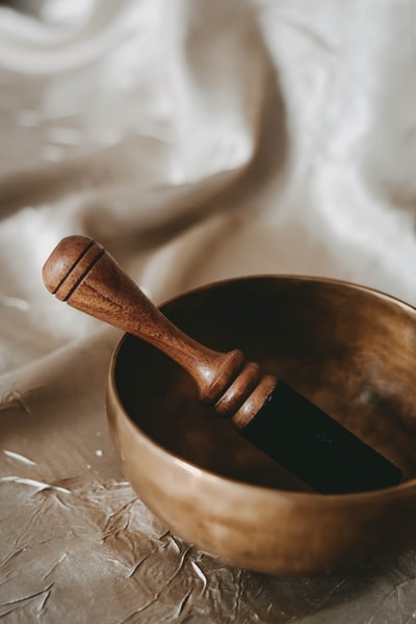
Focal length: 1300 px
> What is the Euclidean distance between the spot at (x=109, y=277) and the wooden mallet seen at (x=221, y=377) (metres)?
0.057
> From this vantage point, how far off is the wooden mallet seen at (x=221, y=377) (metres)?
0.494
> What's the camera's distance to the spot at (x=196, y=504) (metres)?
0.443
